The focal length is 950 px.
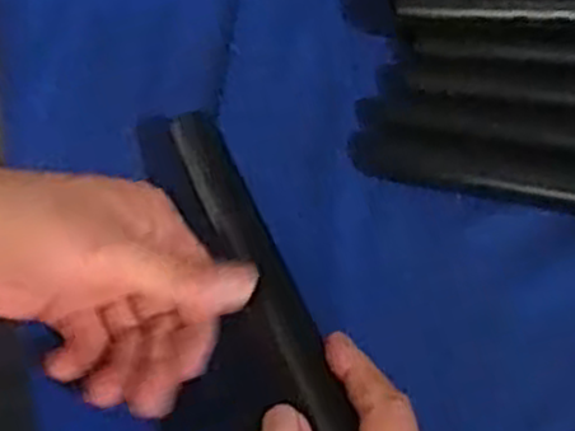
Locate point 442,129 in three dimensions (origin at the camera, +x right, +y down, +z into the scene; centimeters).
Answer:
(8.4, -4.6, 50.9)

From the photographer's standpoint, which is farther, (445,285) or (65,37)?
(65,37)

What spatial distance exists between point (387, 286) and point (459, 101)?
0.365 feet

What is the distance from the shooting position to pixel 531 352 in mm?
454

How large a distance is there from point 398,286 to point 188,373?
126 millimetres

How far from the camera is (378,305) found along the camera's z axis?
47.9cm

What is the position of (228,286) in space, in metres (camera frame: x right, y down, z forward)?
(-0.024, 0.030, 0.400)

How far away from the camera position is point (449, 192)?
0.496m

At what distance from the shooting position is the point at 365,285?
484 mm

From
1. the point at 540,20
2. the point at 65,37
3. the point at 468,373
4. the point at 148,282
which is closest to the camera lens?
the point at 148,282

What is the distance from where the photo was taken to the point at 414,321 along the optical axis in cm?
47.2

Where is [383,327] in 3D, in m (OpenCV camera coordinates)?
(0.049, 0.057, 0.473)

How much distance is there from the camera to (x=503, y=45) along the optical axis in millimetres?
515

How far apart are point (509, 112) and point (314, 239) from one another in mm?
125

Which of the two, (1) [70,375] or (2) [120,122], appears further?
(2) [120,122]

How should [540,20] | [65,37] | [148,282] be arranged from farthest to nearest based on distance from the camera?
[65,37] → [540,20] → [148,282]

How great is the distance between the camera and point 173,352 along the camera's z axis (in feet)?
1.374

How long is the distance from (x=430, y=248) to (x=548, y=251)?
0.199ft

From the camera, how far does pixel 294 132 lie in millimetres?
520

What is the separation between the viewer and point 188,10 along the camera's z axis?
1.907 ft

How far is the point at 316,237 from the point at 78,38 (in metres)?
0.196

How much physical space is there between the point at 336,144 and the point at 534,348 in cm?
15.4
